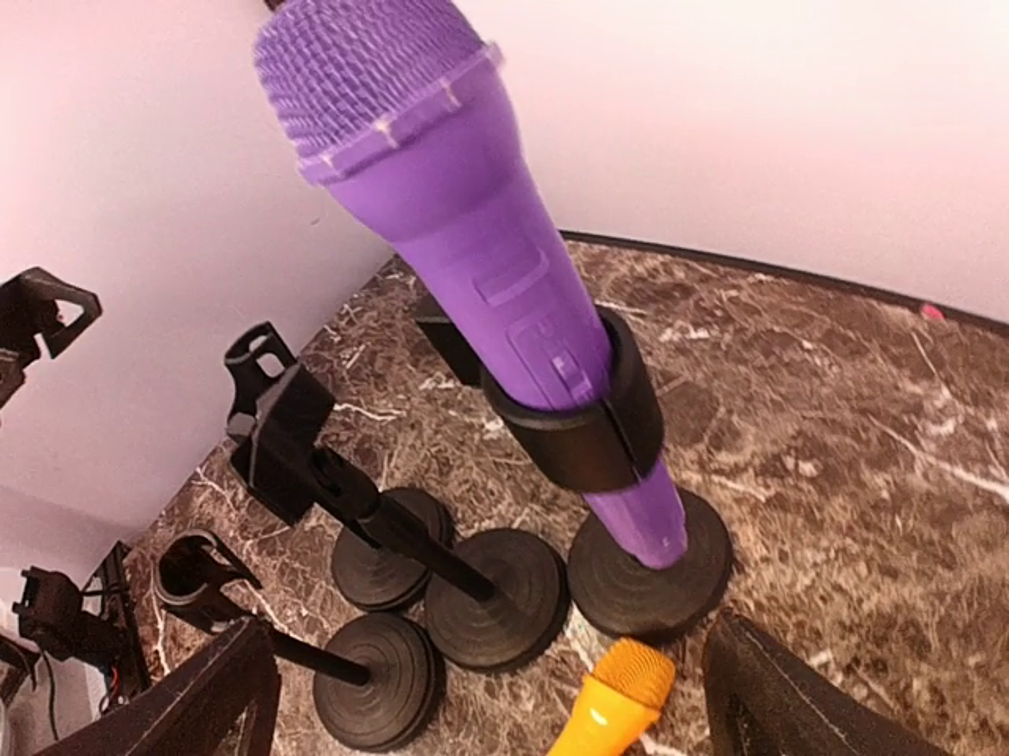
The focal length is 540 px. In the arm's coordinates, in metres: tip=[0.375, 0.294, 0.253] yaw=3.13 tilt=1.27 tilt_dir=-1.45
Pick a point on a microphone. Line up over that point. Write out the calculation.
Microphone: pixel (621, 700)
Going straight down, the gripper lands at: (670, 744)
Error right in the picture: about -0.017 m
Error up in the picture: about 0.025 m
Picture right, in the arm's axes = (cos(yaw), sin(yaw)) = (cos(3.13), sin(3.13)) = (-1.000, 0.012)
Picture up, in the arm's axes = (-sin(yaw), cos(yaw)) = (-0.012, -1.000)
Move = error right * picture right + error up * picture up = -0.017 * (-1.000, 0.012) + 0.025 * (-0.012, -1.000) = (0.017, -0.025) m
New position = tip + move = (0.375, 0.294) + (0.017, -0.025) = (0.392, 0.269) m
Distance to move = sqrt(0.017^2 + (-0.025)^2) = 0.030 m
Lined up before moving (within 0.02 m)? 0.030 >= 0.02, so no
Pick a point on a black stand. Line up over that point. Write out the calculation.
Black stand: pixel (380, 670)
Going straight down, the gripper lands at: (670, 744)
Error right in the picture: about -0.191 m
Error up in the picture: about 0.069 m
Picture right, in the arm's axes = (cos(yaw), sin(yaw)) = (cos(3.13), sin(3.13)) = (-1.000, 0.012)
Picture up, in the arm's axes = (-sin(yaw), cos(yaw)) = (-0.012, -1.000)
Move = error right * picture right + error up * picture up = -0.191 * (-1.000, 0.012) + 0.069 * (-0.012, -1.000) = (0.190, -0.071) m
New position = tip + move = (0.375, 0.294) + (0.190, -0.071) = (0.565, 0.223) m
Distance to move = sqrt(0.190^2 + (-0.071)^2) = 0.203 m
Lined up before moving (within 0.02 m)? 0.203 >= 0.02, so no
